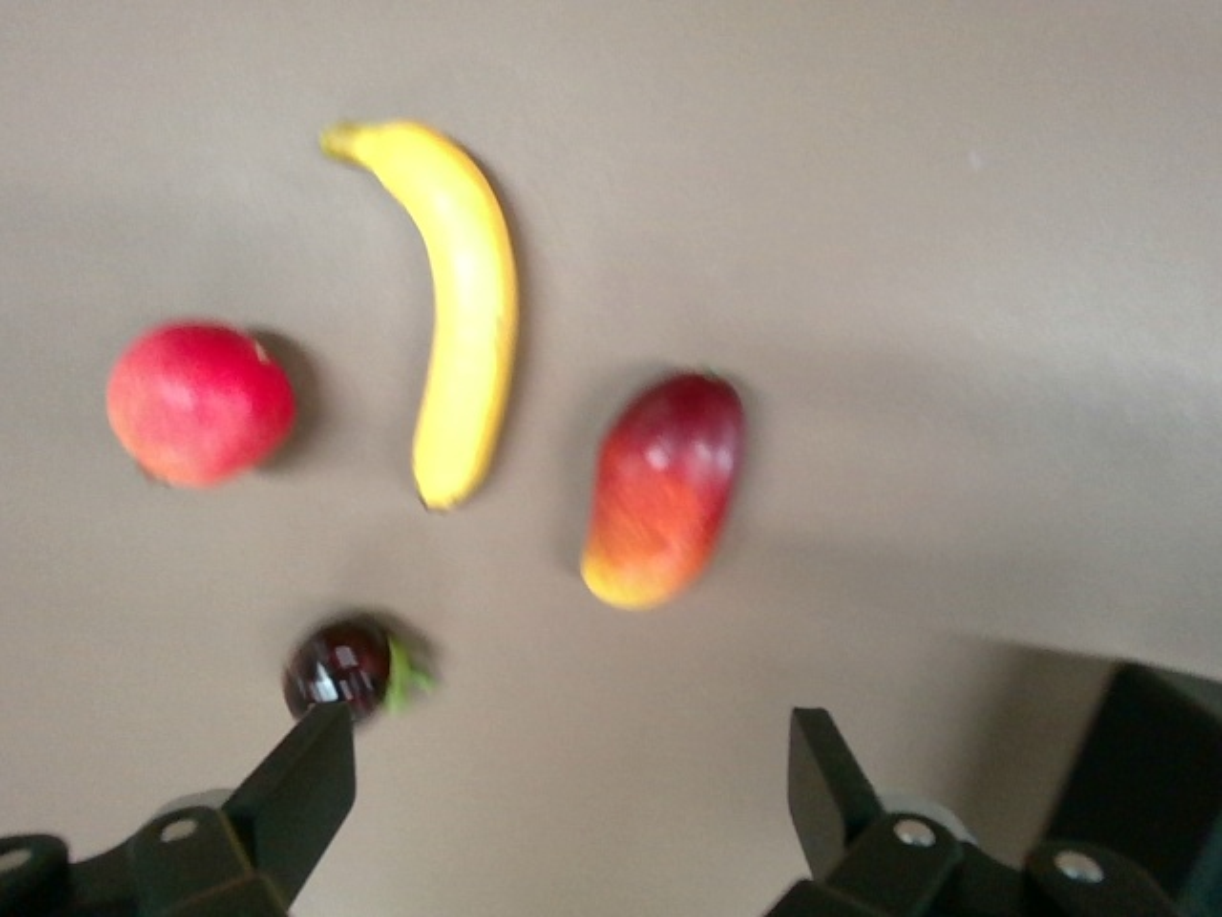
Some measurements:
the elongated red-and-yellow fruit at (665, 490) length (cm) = 11
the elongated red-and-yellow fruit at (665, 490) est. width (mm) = 64
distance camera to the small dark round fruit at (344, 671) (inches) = 15
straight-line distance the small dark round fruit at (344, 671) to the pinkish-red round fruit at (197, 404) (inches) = 6
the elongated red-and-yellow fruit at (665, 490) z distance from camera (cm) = 33
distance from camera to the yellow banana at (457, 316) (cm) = 34
